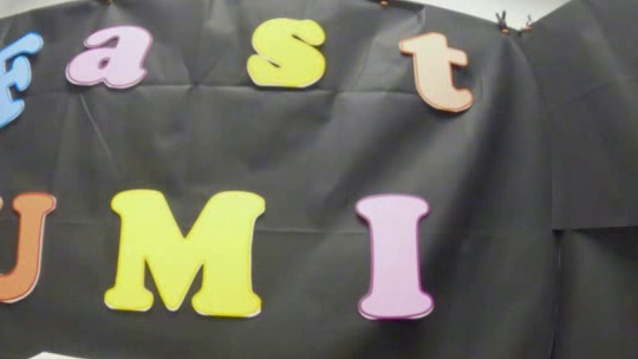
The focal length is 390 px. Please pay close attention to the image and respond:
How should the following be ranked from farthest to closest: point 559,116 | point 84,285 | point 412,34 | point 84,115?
point 412,34 → point 559,116 → point 84,115 → point 84,285

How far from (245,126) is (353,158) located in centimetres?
27.7

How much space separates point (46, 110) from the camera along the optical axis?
2.625 ft

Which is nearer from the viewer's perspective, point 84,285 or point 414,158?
point 84,285

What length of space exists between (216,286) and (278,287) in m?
0.141

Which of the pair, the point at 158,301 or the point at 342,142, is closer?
the point at 158,301

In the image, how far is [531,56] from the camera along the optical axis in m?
1.067

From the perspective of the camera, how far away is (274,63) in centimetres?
98.3

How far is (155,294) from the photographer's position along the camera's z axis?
765mm

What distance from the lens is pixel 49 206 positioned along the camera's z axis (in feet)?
2.368

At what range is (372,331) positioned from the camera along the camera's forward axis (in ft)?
2.595

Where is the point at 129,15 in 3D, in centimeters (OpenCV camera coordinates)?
(-52.5, -59.8, 93.9)

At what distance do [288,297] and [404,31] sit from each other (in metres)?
0.931

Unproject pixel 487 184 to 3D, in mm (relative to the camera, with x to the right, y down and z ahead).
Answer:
(439, -5, 925)

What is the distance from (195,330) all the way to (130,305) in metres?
0.165

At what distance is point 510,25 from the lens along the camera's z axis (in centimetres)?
115.1

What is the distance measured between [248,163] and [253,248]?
231 millimetres

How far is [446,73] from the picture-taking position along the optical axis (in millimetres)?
1024

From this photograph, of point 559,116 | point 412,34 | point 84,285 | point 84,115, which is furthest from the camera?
point 412,34

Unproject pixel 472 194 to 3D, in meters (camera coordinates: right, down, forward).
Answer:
(0.387, 0.025, 0.908)

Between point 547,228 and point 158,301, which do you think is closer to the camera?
point 158,301

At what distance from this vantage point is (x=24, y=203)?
0.713m

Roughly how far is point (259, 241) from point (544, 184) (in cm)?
79.3
